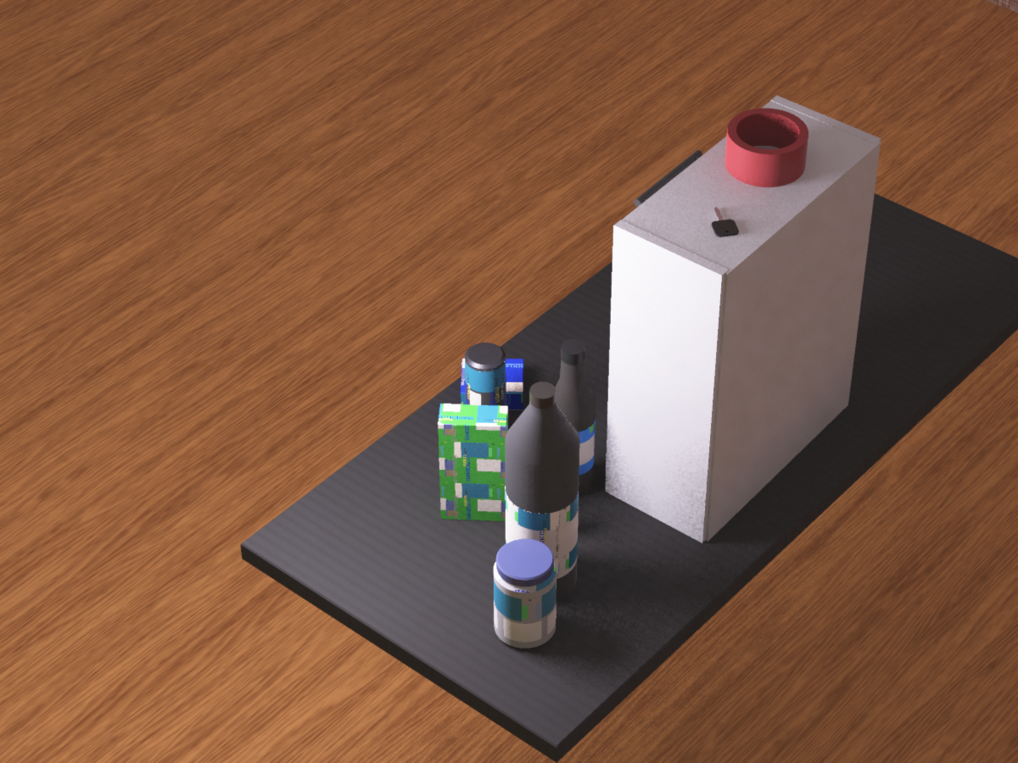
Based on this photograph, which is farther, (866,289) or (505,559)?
(866,289)

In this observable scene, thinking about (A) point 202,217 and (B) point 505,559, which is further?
(A) point 202,217

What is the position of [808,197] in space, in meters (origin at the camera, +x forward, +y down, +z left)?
(2.767, -0.218, -0.356)

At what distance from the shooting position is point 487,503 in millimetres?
2948

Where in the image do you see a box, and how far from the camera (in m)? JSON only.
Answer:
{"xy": [472, 461], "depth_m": 2.902}

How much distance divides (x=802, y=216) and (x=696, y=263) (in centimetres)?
16.7

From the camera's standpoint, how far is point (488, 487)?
293.0cm

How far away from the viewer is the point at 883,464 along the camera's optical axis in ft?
14.352

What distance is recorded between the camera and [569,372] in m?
2.880

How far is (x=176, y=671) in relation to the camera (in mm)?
3987

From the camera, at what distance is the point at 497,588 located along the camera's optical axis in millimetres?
2756

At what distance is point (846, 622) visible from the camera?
13.347ft

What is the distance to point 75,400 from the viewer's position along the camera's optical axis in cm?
451.9

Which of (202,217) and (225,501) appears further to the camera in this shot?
(202,217)

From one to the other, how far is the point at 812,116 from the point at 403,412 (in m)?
1.741

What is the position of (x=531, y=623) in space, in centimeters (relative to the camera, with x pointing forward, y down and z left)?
(276.8, 28.8, -2.7)

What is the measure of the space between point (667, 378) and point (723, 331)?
127 mm

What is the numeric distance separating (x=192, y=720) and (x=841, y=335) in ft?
4.770
